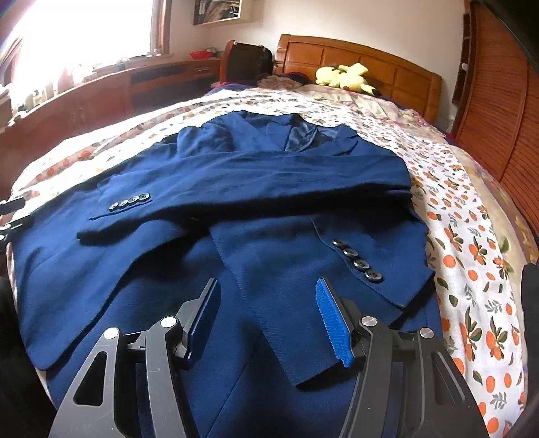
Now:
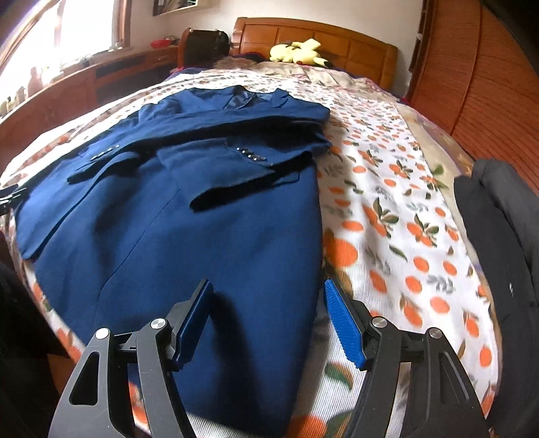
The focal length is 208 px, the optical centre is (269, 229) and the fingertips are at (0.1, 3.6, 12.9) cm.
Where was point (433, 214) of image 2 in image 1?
[504, 314]
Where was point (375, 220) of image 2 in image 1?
[466, 341]
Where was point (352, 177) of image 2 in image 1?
[444, 274]
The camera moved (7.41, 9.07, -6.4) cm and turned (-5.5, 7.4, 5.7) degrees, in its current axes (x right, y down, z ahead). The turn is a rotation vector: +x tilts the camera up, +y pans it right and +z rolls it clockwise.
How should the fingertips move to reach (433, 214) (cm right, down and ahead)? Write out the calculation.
Match in image 1: (504, 314)
Lens distortion: too large to triangulate
Estimated depth ~ 22.7 cm
Right of the camera ~ 23.2 cm
Down from the camera ~ -2.1 cm
From the fingertips = (right, down, depth) - fingertips = (23.2, -2.1, 22.7) - (0.1, 3.6, 12.9) = (23.1, -5.7, 9.8) cm
Would closing now pinch that exact spot? no
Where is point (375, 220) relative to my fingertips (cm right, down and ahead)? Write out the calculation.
Match in image 1: (466, 341)
Lens distortion: too large to triangulate
Estimated depth ~ 21.0 cm
Right of the camera ~ 11.7 cm
Down from the camera ~ -1.0 cm
From the fingertips = (right, down, depth) - fingertips = (11.7, -1.0, 21.0) - (0.1, 3.6, 12.9) = (11.6, -4.6, 8.1) cm
Would closing now pinch that exact spot? no
